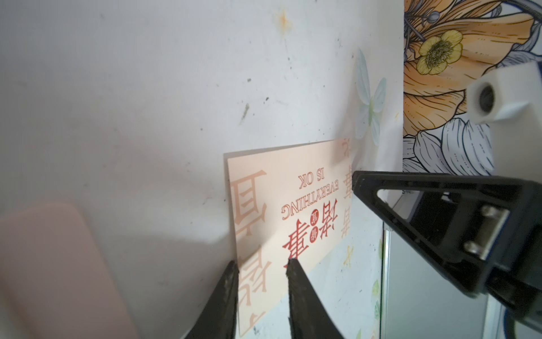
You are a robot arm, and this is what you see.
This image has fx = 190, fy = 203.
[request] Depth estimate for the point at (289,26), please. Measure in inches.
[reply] ~4.5 inches
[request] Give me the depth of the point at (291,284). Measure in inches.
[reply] ~3.3 inches
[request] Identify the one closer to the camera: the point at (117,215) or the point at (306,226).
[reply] the point at (117,215)
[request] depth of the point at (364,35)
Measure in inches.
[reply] ~7.8 inches
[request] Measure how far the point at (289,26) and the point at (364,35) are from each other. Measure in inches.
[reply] ~5.1 inches
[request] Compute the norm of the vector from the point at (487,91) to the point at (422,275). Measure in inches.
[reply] ~9.2 inches
